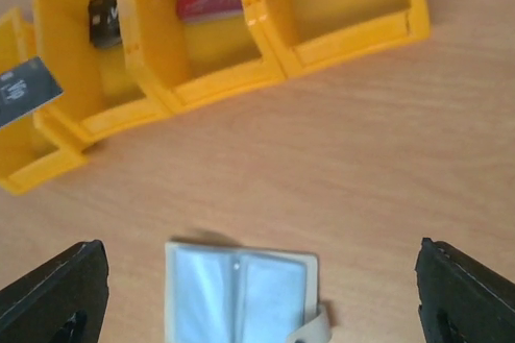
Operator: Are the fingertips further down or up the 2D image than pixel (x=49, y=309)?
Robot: In the 2D image, the fingertips appear further up.
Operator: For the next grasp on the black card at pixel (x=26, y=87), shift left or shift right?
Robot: Pretty sure it's left.
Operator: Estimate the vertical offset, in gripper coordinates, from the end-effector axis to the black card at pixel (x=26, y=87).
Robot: Move the gripper 3.2 cm down.
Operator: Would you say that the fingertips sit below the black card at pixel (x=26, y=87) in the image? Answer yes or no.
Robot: Yes.
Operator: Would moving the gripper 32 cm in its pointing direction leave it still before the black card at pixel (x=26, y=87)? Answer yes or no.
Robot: No.
